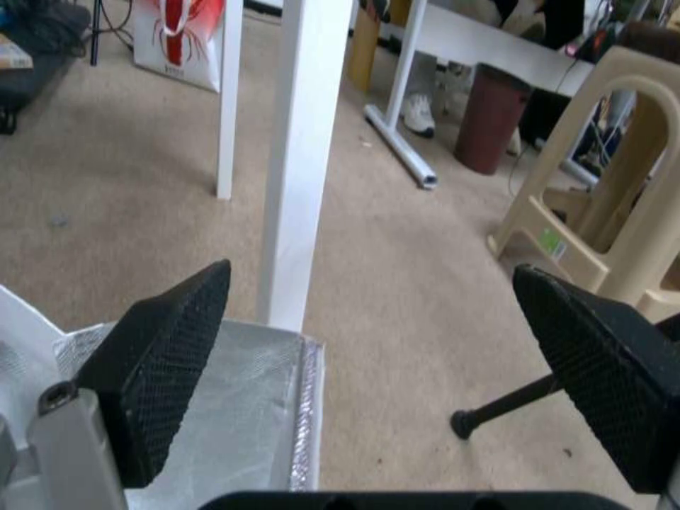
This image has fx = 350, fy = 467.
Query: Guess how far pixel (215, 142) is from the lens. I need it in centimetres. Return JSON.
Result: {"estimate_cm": 100.0}
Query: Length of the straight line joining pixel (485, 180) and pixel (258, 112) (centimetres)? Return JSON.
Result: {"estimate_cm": 88.9}
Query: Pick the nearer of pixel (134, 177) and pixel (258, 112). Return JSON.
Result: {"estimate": "pixel (134, 177)"}
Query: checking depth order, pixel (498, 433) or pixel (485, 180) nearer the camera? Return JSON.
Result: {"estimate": "pixel (498, 433)"}
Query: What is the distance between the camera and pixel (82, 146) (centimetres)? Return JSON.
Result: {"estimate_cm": 79.9}
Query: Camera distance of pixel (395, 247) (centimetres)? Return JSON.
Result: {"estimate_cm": 84.4}
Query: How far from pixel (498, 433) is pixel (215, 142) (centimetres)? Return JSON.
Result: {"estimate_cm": 89.3}
